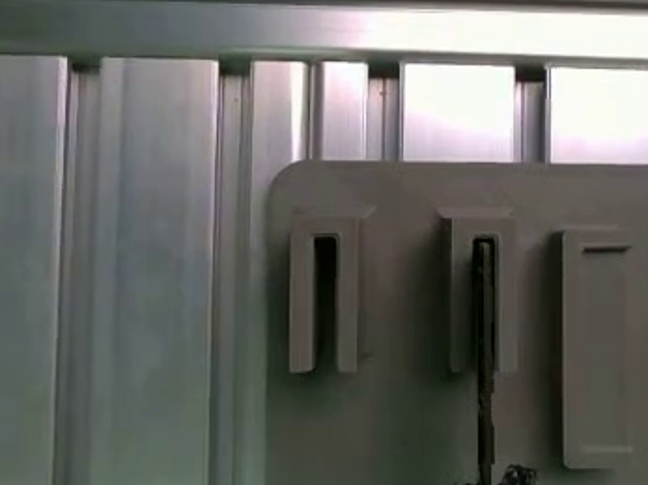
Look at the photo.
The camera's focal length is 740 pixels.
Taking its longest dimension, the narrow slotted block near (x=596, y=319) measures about 58 millimeters.
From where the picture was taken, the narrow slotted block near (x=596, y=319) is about 184 millimeters away.
